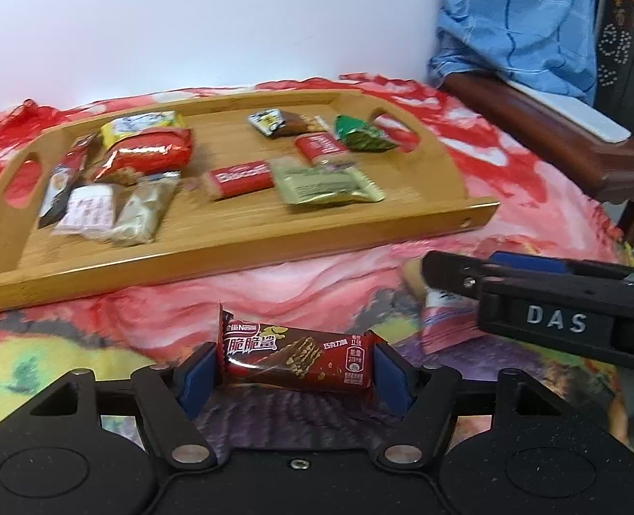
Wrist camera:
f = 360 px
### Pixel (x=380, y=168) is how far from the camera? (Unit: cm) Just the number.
29.5

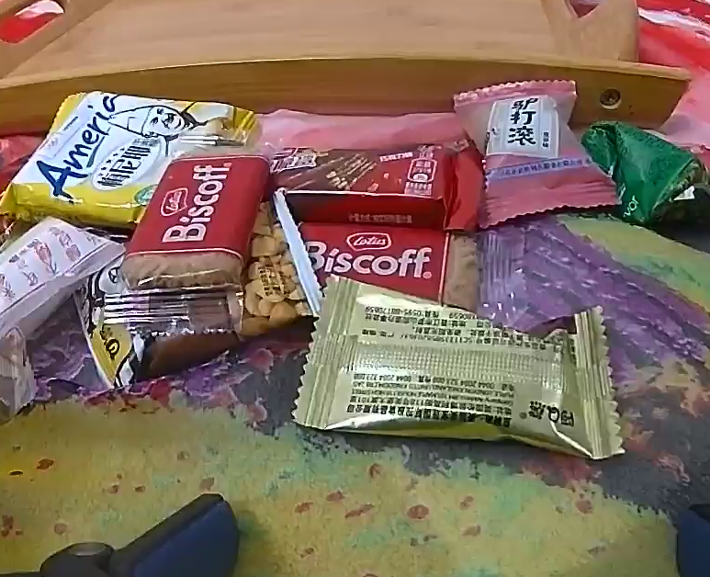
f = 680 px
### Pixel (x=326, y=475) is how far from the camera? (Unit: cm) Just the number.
15.9

